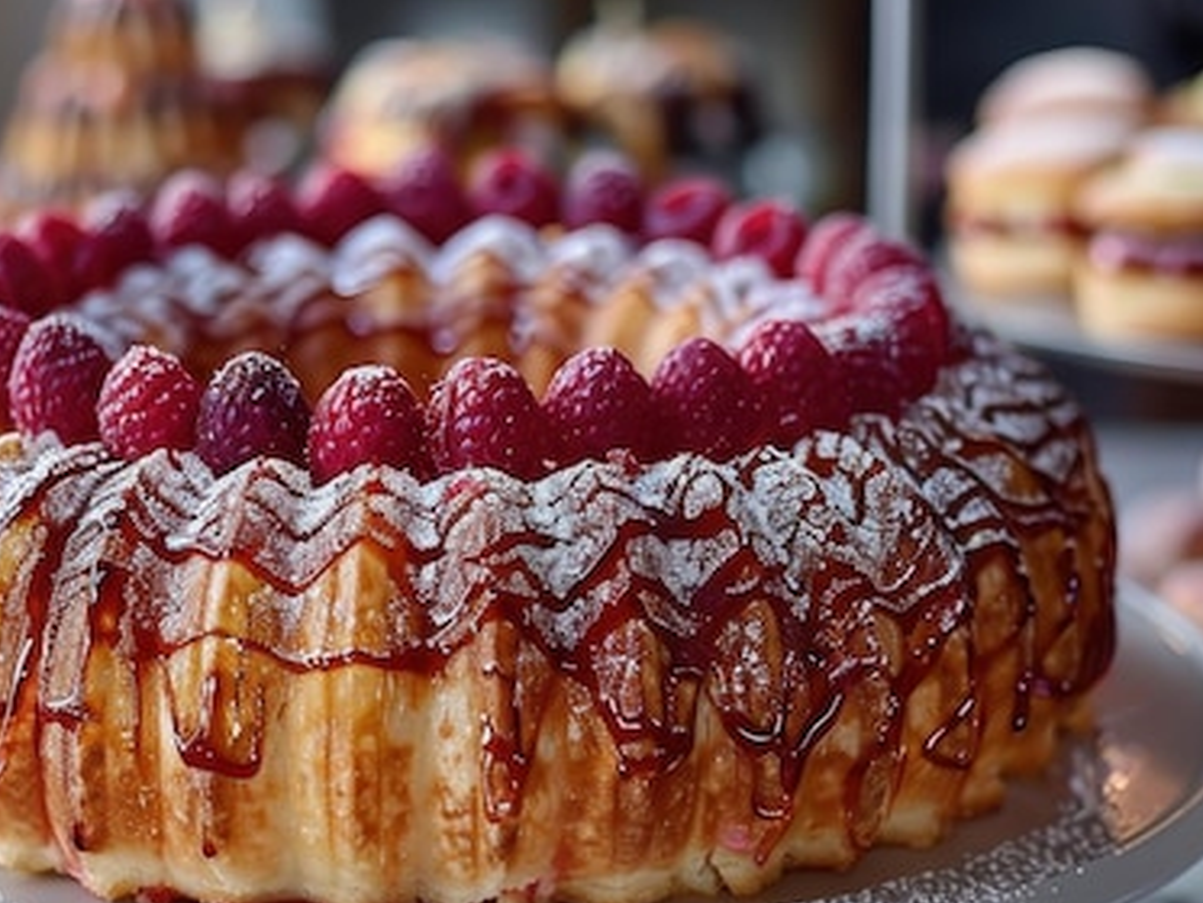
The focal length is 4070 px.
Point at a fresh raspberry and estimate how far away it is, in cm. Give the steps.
Location: (56, 378)
Endpoints: (59, 440), (62, 311)
Size in the image = sqrt((62 - 59)^2 + (440 - 311)^2) = 129 px
Physical size ≈ 2.4 cm
Distance from the camera = focal length * physical size / size in the image = 4070 * 2.4 / 129 = 75.7 cm
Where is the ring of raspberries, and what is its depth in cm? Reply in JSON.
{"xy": [478, 395], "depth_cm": 74.0}
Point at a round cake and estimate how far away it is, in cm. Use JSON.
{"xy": [437, 549], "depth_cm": 71.7}
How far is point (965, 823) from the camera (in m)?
0.756
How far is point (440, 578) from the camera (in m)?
0.714
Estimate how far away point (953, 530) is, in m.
0.752
